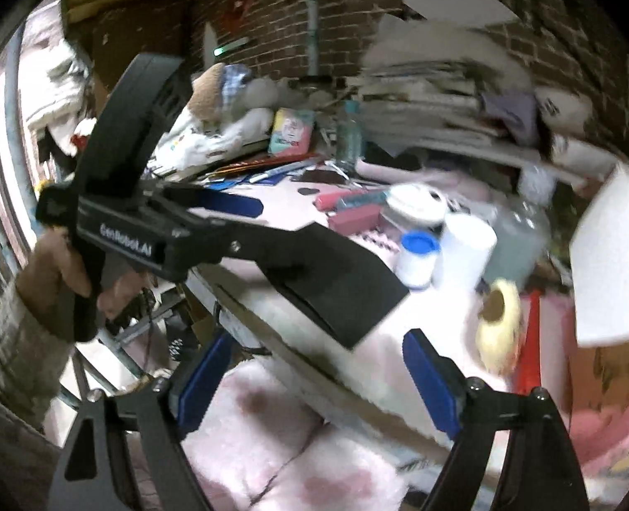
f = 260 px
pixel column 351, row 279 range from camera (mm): 169
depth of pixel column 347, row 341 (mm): 144
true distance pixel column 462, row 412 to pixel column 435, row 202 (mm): 154
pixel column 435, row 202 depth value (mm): 175
